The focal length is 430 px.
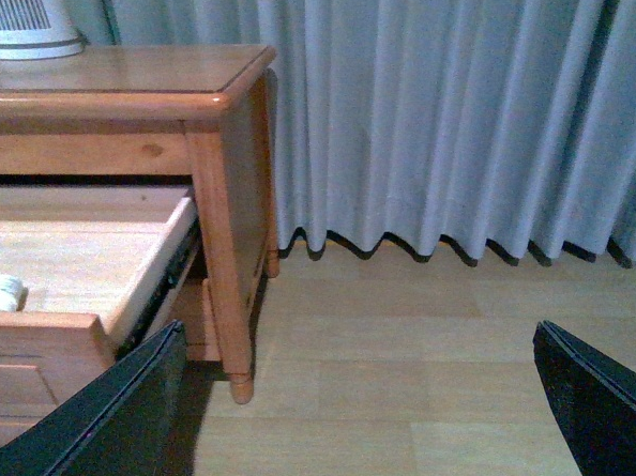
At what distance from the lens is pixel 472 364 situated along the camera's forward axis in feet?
2.55

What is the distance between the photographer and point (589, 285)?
971mm

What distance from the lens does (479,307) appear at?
35.99 inches

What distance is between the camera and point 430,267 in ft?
3.43

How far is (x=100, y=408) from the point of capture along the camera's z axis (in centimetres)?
7.1

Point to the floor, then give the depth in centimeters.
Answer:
(408, 386), 73.7 centimeters

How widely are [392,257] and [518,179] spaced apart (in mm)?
348

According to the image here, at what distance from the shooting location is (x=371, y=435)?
655 millimetres

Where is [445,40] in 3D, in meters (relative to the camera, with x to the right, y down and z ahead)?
(0.244, -0.377, 0.808)

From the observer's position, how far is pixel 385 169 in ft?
3.14

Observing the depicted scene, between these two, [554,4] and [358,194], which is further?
[358,194]

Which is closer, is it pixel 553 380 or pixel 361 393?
pixel 553 380

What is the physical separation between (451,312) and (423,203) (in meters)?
0.26

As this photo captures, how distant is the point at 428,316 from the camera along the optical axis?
2.934 feet

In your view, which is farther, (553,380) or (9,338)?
(9,338)

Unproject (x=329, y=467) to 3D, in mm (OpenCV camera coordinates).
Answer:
(16, 334, 611)

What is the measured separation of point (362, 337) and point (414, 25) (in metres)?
0.61

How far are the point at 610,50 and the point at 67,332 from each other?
95.7 cm
